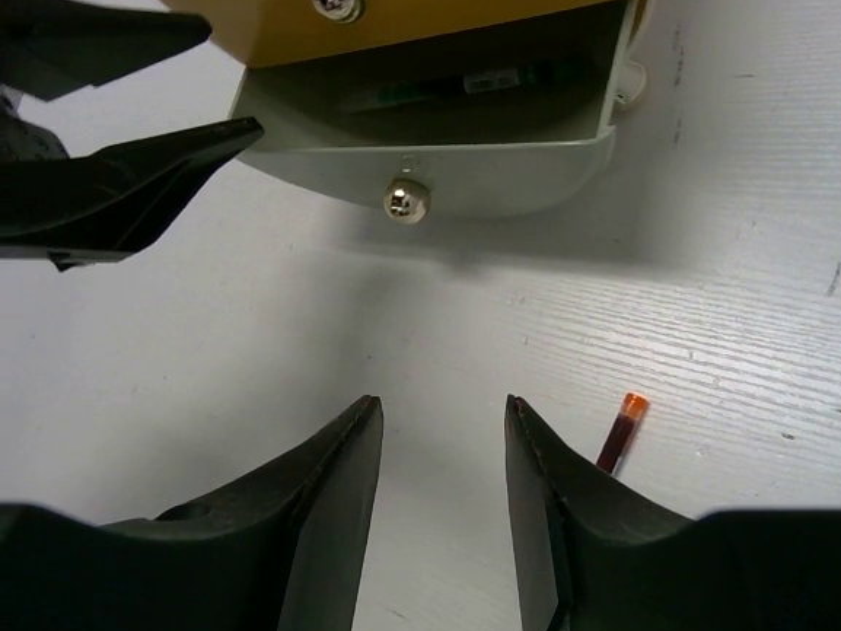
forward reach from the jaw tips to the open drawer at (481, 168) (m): 0.127
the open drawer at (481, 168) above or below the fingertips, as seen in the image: above
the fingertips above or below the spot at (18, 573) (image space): above
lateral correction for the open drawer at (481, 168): right
